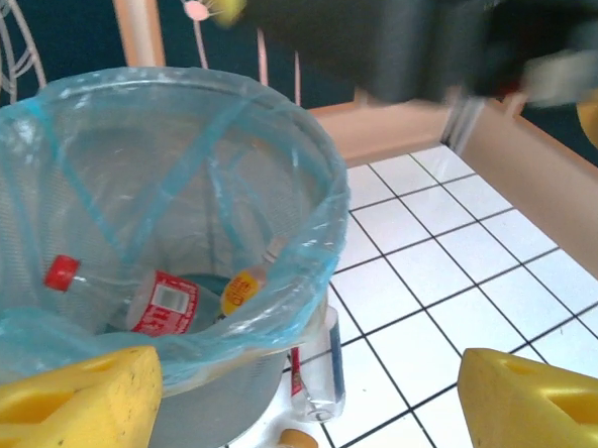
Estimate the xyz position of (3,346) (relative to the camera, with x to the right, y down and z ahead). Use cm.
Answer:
(-12.6, 5.2, 17.1)

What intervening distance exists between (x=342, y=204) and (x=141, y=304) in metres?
0.226

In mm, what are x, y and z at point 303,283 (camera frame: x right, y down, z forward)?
(2, 32, 215)

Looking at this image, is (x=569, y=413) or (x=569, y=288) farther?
(x=569, y=288)

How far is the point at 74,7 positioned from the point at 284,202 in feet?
1.025

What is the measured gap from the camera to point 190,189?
421 mm

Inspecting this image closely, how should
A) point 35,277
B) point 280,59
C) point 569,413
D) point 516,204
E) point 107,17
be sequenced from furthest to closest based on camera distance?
point 516,204 > point 280,59 > point 107,17 > point 35,277 > point 569,413

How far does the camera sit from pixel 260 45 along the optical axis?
54.2cm

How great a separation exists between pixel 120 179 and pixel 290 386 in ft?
0.952

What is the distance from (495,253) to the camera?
2.068 ft

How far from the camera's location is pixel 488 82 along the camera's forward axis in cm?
8.9

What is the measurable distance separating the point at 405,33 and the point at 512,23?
0.089 feet

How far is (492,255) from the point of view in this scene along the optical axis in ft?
2.054

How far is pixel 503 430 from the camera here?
0.074 meters

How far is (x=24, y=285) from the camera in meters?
0.312

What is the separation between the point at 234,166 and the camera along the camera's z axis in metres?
0.390

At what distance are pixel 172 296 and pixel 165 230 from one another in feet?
0.336

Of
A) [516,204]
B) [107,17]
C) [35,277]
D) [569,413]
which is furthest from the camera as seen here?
[516,204]

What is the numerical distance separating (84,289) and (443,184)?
2.004 ft

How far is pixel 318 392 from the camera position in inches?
17.92

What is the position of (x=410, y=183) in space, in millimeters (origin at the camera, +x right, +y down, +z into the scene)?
(205, -75, 729)

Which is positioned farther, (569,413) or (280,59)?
(280,59)

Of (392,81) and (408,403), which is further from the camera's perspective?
(408,403)
